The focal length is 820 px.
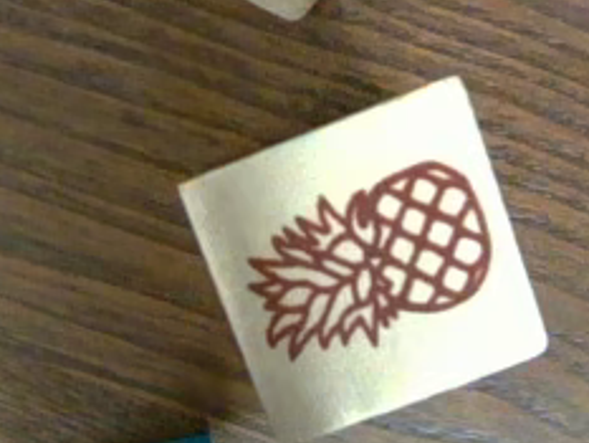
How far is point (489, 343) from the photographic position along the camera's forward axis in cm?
9.0

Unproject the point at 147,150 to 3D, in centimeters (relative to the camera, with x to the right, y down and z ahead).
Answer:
(-2.1, -1.0, 11.5)

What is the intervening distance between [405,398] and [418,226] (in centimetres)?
1.8

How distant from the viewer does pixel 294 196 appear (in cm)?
8.6

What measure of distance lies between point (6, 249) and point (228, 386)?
38 mm

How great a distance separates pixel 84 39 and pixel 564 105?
66 mm

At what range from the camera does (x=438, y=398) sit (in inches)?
4.81

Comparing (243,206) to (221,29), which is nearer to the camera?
(243,206)

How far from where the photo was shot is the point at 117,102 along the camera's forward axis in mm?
114

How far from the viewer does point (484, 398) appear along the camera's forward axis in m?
0.123

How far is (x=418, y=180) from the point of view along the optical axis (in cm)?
8.8

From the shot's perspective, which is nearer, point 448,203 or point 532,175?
point 448,203

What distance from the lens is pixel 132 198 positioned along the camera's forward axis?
11.5 cm

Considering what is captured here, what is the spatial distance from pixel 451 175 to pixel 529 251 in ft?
0.130

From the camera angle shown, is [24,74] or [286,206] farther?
[24,74]

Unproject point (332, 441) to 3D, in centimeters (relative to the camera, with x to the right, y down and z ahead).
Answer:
(0.5, 3.2, 12.0)

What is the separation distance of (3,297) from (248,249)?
0.046 meters

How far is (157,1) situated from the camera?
11.4cm

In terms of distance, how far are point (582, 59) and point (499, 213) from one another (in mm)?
43

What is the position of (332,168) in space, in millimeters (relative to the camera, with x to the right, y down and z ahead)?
(3, -5, 87)

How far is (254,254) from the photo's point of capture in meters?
0.086
